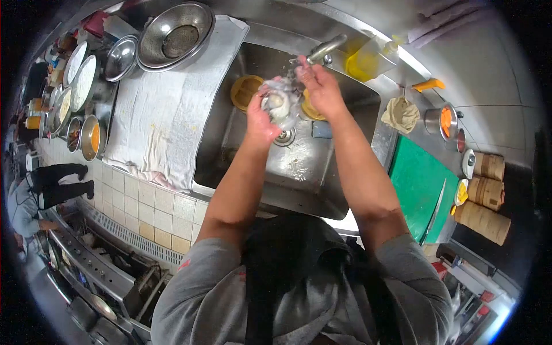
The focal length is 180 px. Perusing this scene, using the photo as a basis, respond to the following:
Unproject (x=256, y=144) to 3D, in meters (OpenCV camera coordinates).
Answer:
(-0.043, -0.063, 0.382)

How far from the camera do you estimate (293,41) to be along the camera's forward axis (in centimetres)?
43.1

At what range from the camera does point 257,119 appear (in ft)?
1.23

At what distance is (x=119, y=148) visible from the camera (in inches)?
16.38

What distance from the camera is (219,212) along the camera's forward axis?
0.33 meters

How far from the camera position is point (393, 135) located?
1.665 ft

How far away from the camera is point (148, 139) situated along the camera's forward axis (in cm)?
44.5

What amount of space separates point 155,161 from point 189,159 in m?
0.12

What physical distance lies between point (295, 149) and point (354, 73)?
0.44 m

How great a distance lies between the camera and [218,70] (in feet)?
1.39

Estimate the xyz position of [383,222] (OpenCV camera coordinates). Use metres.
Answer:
(0.188, 0.086, 0.262)

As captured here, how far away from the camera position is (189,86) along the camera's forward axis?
42.5 centimetres

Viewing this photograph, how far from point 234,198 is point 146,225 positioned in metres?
1.59

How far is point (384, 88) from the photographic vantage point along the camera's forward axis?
0.48 meters

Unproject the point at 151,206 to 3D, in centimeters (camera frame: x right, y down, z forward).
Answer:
(-113.0, 29.9, 129.2)
